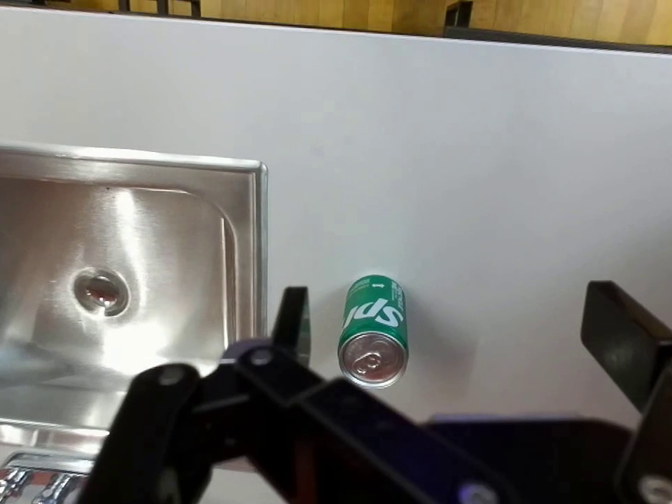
Find the distance between the sink seen at 177,231 and the can seen at 376,330. Reply in plain English.
Answer:
approx 24.7 cm
How much deeper does the spot at 7,225 sit in the image than the can seen at 376,330? Reply in plain English.
Answer:
by 16.1 cm
Report the depth value at the sink seen at 177,231. Reply in plain English.
Answer:
54.1 cm, roughly.
i need the depth for the spot at 76,204
Reply in plain English.
Answer:
Looks like 56.1 cm.
